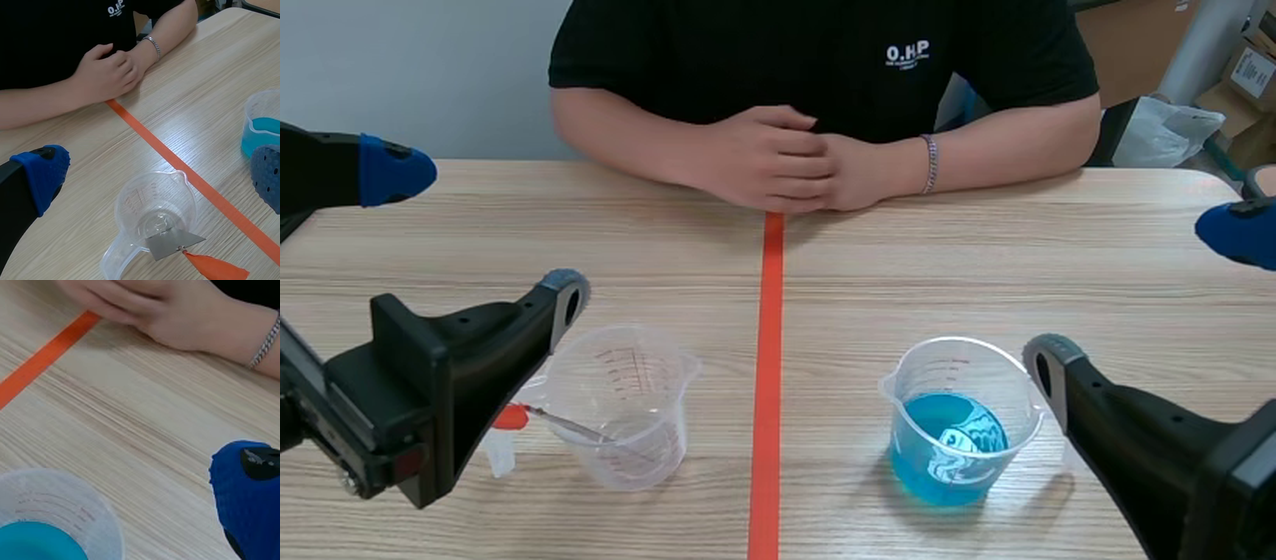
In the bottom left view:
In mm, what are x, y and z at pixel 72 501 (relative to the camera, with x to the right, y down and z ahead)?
(-42, 51, 310)

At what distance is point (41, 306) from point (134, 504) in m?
0.249

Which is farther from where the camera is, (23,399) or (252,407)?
(252,407)

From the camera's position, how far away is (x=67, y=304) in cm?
54.4

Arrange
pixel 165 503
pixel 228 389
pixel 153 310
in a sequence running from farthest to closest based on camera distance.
pixel 228 389 > pixel 153 310 > pixel 165 503

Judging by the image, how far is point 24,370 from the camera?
464mm

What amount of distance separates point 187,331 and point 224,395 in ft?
0.238

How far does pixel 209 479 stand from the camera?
17.40 inches

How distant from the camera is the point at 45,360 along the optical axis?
1.577 ft

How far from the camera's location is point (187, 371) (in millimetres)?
524

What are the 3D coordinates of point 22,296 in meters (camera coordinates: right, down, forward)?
(-0.127, -0.134, 0.535)

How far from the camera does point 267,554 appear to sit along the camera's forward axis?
0.330 feet

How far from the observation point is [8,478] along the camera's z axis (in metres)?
0.285

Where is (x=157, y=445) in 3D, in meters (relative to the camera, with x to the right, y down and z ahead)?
(0.014, 0.023, 0.451)

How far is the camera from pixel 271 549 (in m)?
0.099

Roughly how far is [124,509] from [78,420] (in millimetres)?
95

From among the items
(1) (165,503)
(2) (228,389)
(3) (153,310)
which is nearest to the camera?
(1) (165,503)

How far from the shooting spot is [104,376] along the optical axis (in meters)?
0.487

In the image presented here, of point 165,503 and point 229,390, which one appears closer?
point 165,503

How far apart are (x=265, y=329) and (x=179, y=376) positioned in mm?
94

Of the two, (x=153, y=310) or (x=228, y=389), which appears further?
(x=228, y=389)

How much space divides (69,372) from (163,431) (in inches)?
4.12

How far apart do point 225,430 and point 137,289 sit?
0.155 metres
